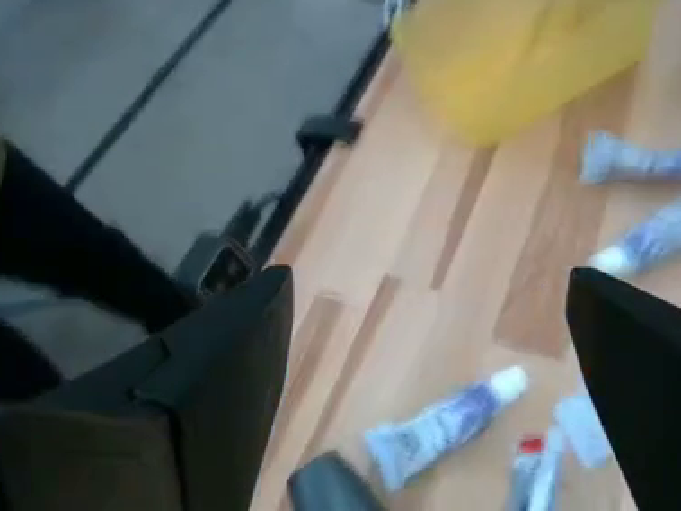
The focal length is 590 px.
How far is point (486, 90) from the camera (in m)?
0.43
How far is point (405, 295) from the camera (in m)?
0.41
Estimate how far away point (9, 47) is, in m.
2.81
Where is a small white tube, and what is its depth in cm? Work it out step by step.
Position in the image: (408, 445)
Endpoints: (376, 463), (522, 394)
Apparent size = √((522 − 376)² + (463 − 394)²) = 161 px
Actual size ≈ 9.5 cm
Distance from the camera = focal length × actual size / apparent size = 590 × 9.5 / 161 = 34.8 cm
